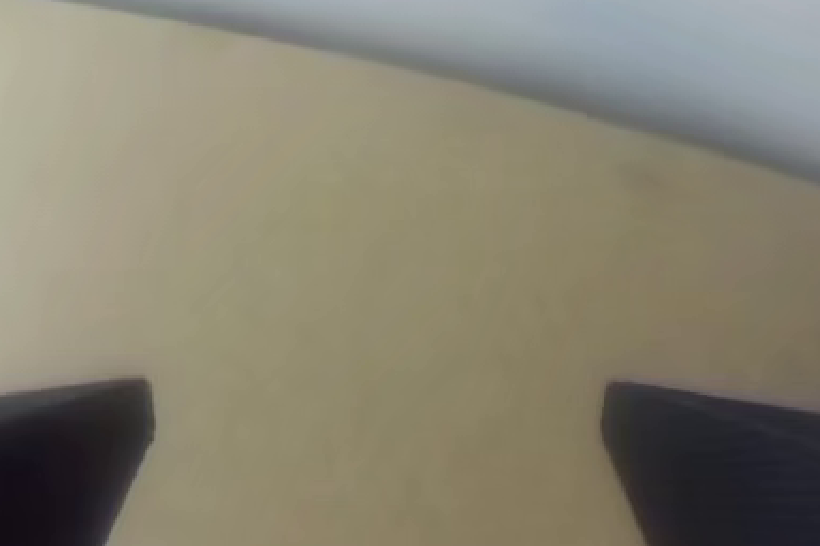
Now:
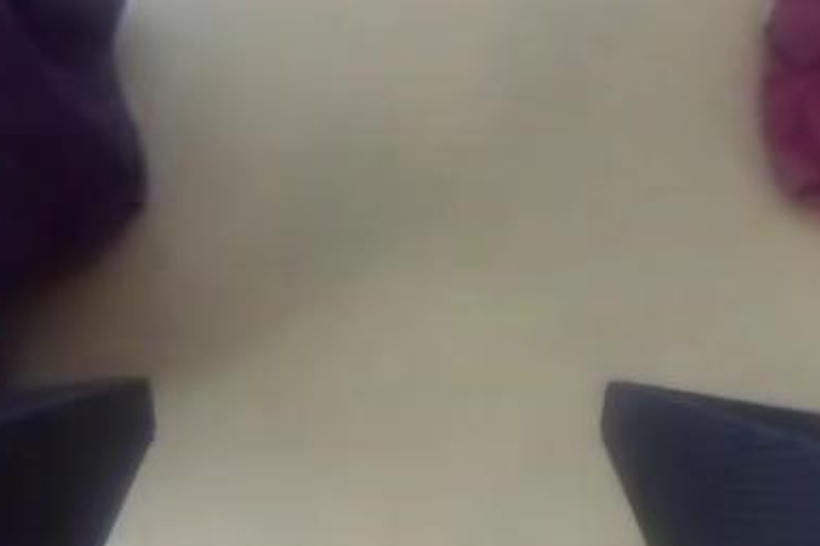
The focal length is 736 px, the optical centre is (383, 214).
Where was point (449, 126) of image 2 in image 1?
out of view
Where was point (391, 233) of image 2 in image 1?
out of view
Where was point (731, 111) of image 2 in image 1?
hidden
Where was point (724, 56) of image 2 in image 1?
hidden
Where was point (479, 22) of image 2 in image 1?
[590, 410]
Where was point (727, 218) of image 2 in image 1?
out of view
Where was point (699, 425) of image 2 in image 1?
on the gripper
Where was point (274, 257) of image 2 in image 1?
out of view
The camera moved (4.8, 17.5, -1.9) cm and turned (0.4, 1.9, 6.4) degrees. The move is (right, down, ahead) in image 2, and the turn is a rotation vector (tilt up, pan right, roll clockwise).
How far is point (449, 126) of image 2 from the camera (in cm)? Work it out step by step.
In image 1: out of view, so can't triangulate
Estimated depth ≈ 29.6 cm
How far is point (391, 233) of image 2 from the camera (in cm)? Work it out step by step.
In image 1: out of view, so can't triangulate
Estimated depth ≈ 26.0 cm
